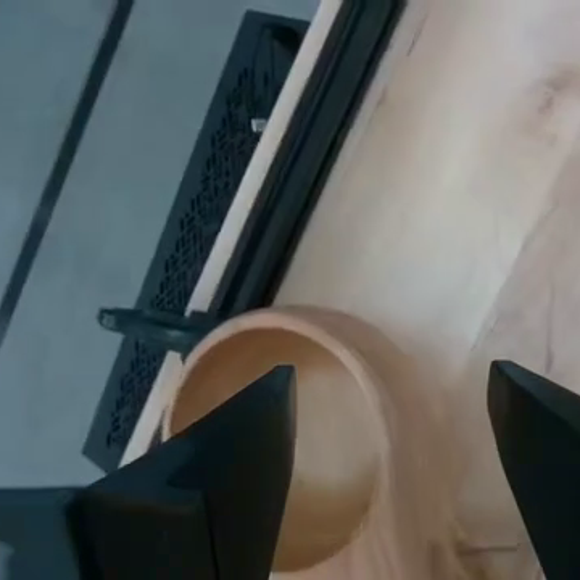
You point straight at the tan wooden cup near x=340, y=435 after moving 1.1 cm to the left and 8.2 cm down.
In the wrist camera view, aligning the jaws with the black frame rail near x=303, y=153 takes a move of 2.9 cm to the left and 3.4 cm up.
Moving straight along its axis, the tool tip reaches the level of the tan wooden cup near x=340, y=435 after 10.0 cm.
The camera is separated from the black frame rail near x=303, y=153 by 24.6 cm.
